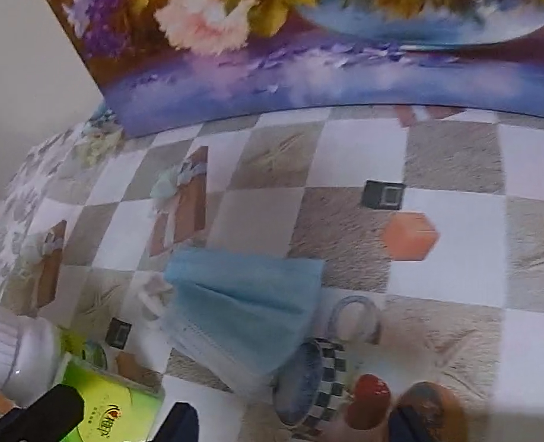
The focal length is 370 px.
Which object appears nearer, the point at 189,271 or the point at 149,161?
the point at 189,271

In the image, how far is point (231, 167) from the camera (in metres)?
0.282

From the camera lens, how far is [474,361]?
0.141 meters

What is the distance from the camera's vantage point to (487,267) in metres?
0.162

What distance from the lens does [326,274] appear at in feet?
0.649

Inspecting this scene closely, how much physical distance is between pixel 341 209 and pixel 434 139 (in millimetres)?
81

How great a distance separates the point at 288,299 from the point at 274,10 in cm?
20.2

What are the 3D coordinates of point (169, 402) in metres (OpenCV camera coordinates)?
(-0.064, 0.107, 0.194)

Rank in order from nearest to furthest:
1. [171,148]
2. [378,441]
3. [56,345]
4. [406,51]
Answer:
[378,441] < [56,345] < [406,51] < [171,148]

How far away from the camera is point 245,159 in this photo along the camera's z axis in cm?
28.0

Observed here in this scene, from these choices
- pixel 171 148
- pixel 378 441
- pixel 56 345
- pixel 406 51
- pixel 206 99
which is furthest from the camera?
pixel 171 148

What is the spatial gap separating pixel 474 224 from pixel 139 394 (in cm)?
21.0

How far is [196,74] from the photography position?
0.297m

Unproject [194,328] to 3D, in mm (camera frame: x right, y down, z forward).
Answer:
(-43, 58, 190)

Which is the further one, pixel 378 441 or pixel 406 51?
pixel 406 51

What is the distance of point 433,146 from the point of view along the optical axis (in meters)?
0.218

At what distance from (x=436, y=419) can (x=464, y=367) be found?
2.8 cm

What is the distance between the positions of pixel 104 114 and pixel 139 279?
0.869ft

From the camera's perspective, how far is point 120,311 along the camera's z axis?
0.251 metres

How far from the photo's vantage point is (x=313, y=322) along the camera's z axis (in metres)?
0.185

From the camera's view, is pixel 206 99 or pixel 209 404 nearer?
pixel 209 404

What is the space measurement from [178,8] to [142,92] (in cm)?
10.3

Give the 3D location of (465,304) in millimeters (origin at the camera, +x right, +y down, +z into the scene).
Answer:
(95, 37, 157)
